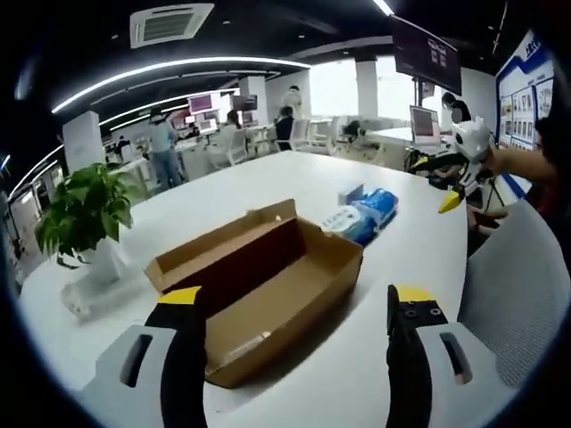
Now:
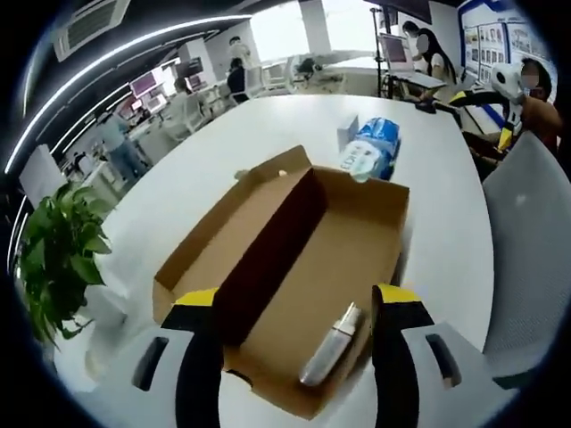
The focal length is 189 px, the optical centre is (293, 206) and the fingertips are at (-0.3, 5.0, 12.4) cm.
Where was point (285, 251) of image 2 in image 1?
[255, 272]
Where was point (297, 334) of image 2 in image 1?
[236, 331]
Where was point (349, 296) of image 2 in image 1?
[282, 316]
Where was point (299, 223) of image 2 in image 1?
[273, 256]
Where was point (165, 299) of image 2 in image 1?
[156, 278]
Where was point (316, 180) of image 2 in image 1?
[297, 229]
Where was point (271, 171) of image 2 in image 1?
[271, 215]
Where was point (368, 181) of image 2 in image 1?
[332, 236]
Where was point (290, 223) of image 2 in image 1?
[265, 253]
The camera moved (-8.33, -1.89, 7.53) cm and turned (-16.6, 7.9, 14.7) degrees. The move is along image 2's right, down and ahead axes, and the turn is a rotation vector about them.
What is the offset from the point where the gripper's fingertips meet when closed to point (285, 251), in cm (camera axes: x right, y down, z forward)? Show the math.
Match in image 1: (255, 272)
Lens distortion: small
Without the rotation = (255, 272) rotated by (16.6, -7.9, -14.7) degrees = (241, 227)
Disparity in x = 241 - 285 = -44 px
Pixels from centre = 241 - 293 = -52 px
Depth = (focal length * move right - pixels from centre * move ahead) / disparity = (189 * (-8.33) - (-52) * 7.53) / (-44) = (-1574.37 - (-391.56)) / (-44) = -1182.81 / (-44) = 26.9 cm
Right of the camera: about -1.3 cm
Down from the camera: about 6.4 cm
Offset = (right, down, depth) - fingertips = (-1.3, 6.4, 26.9) - (-0.3, 5.0, 12.4) = (-1.0, 1.4, 14.5) cm
Is that point where the fingertips would close? no
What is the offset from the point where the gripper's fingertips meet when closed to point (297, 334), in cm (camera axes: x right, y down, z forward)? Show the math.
Match in image 1: (236, 331)
Lens distortion: too large to triangulate
Depth: about 20.4 cm
Right of the camera: about 0.5 cm
Down from the camera: about 16.6 cm
Offset = (right, down, depth) - fingertips = (0.5, 16.6, 20.4) - (-0.3, 5.0, 12.4) = (0.8, 11.6, 8.0) cm
Is that point where the fingertips would close? no
